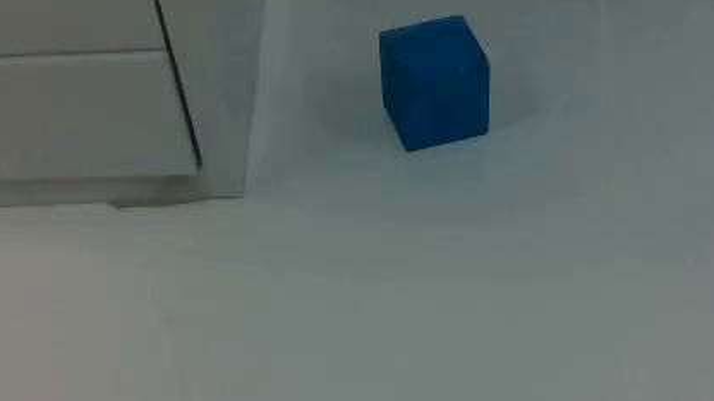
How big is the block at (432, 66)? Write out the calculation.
Real size: about 6.6 cm
Opposite edges: (423, 23), (449, 142)
Size in the image = sqrt((449 - 423)^2 + (142 - 23)^2) = 122 px
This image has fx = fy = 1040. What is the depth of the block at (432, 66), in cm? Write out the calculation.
Distance = focal length * real size / size in the image = 1040 * 6.6 / 122 = 56.3 cm
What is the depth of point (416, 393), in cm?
48.0
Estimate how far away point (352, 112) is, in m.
0.617
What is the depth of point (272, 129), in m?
0.610
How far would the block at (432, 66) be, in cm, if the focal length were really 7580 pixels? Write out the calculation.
Distance = focal length * real size / size in the image = 7580 * 6.6 / 122 = 410.1 cm
